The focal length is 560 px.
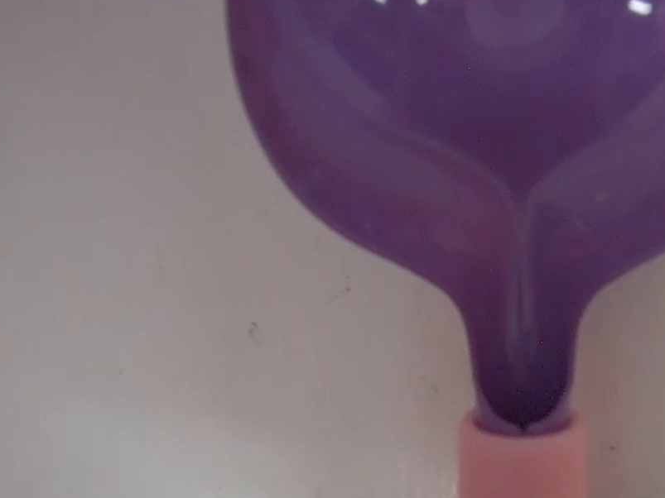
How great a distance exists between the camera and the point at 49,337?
155mm

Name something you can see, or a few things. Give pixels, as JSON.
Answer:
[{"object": "hand rake", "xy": [513, 115]}]

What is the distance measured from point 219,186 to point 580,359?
0.075 m

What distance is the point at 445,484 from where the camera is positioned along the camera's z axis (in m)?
0.101

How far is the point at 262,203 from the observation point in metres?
0.116

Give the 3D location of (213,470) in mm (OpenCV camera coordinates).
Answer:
(-25, 46, 134)

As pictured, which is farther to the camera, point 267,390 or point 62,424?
point 62,424

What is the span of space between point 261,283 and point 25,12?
0.229 feet

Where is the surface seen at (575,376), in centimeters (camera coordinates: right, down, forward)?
(4.0, 2.0, 8.5)

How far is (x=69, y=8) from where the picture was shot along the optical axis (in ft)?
0.443

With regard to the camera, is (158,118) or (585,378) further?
(158,118)

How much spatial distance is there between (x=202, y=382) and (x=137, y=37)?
64mm

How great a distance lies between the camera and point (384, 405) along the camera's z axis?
0.350 ft

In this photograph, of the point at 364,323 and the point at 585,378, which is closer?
the point at 585,378

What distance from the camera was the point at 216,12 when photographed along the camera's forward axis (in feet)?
0.380

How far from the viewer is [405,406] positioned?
0.104 meters

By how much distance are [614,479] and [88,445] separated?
0.409 feet

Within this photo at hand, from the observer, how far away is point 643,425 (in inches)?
3.14
